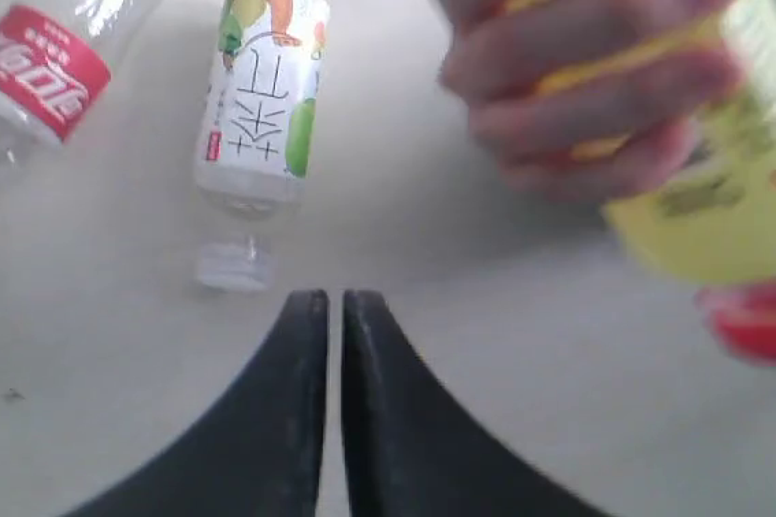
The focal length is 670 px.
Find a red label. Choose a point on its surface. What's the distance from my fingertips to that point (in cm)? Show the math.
Where the fingertips would meet: at (344, 340), depth ≈ 12.0 cm
Red label: at (32, 60), depth ≈ 34.1 cm
Forward = object depth − fingertip depth = 34.1 − 12.0 = 22.1 cm
Right of the fingertips ≈ -15.4 cm
Down from the fingertips ≈ -8.2 cm
Straight-line distance = √(forward² + right² + down²) = √(22.1² + (-15.4)² + (-8.2)²) = 28.2 cm
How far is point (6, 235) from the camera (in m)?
0.375
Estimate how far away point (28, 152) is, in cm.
38.8
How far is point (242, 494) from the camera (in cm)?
6.1
